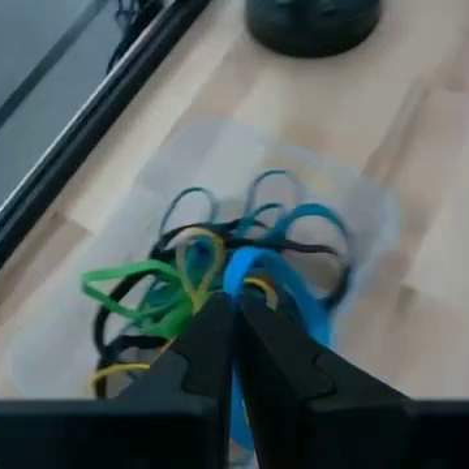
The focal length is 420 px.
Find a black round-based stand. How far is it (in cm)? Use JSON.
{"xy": [305, 28], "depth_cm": 36.2}
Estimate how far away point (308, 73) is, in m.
0.37
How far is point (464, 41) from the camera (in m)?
0.35
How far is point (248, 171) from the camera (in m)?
0.34
